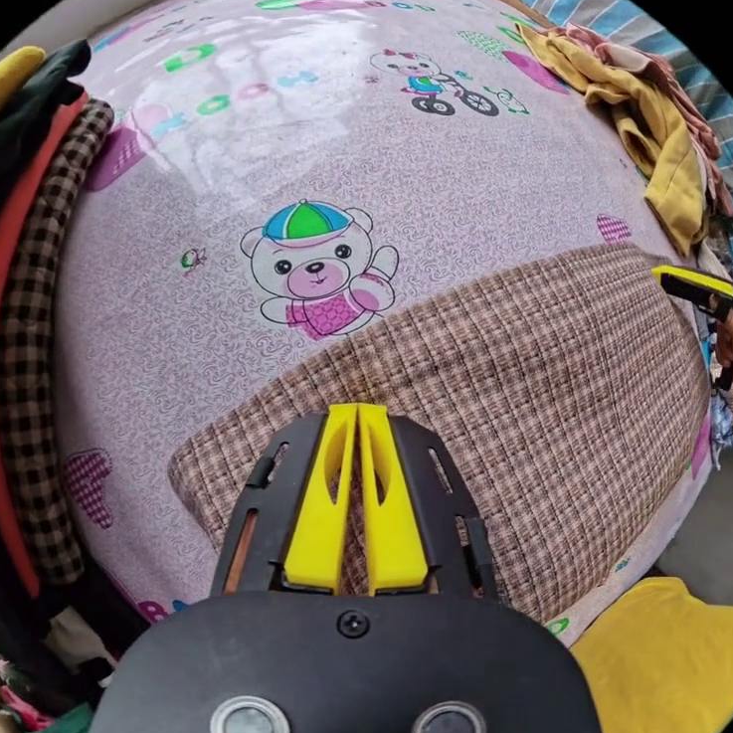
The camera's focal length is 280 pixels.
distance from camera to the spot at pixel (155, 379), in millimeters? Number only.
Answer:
169
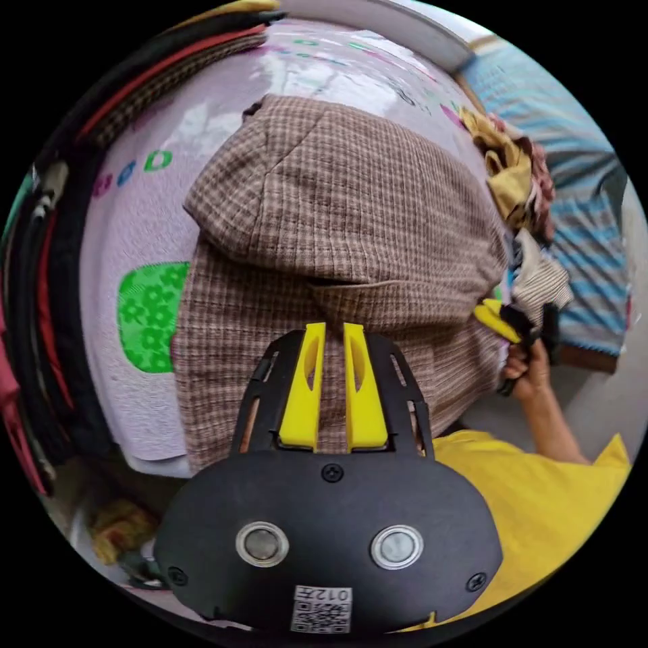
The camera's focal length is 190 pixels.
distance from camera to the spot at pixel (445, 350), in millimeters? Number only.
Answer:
311
